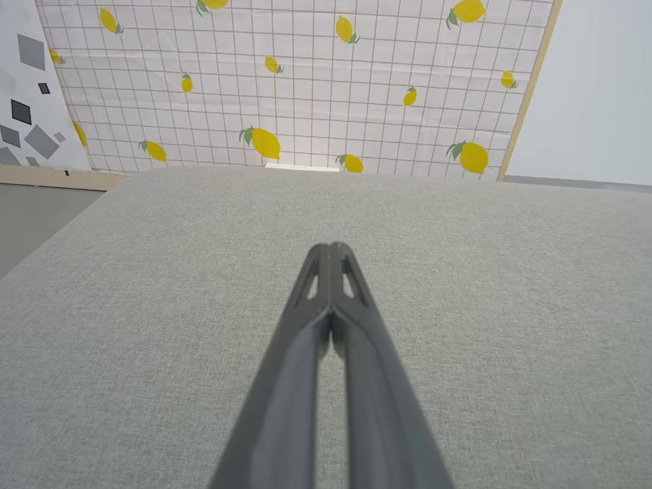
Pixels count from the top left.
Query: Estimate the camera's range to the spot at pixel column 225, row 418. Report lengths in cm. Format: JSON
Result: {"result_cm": 22.3}
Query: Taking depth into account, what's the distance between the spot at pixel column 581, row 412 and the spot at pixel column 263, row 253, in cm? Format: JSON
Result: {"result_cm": 27.4}
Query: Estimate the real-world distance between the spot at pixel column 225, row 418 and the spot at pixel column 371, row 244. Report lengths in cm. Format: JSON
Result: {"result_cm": 20.4}
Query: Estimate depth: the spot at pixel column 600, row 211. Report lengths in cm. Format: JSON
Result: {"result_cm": 43.6}
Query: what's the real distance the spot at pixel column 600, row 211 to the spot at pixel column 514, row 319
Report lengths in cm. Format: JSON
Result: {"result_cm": 26.7}
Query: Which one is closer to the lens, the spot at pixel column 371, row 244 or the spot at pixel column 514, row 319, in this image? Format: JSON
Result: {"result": "spot at pixel column 514, row 319"}
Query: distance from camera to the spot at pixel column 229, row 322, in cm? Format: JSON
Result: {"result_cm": 27.6}
